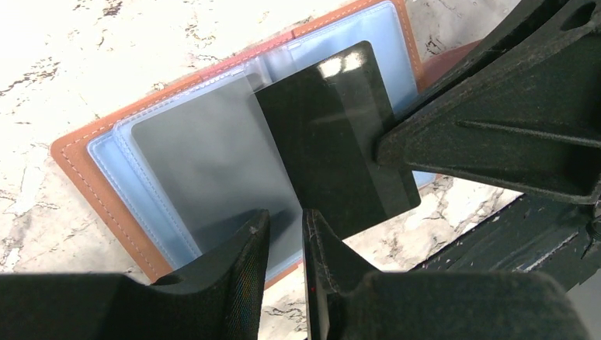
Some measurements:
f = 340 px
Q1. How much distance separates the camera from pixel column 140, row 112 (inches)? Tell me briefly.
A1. Close to 4.9 inches.

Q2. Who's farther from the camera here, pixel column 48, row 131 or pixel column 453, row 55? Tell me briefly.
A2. Pixel column 453, row 55, by depth.

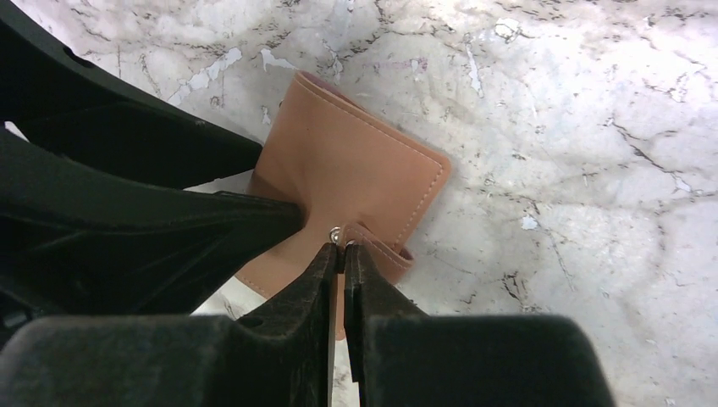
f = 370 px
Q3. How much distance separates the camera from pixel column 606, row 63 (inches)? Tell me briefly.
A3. Close to 4.8 inches.

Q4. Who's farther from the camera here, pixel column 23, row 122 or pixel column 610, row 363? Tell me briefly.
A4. Pixel column 610, row 363, by depth.

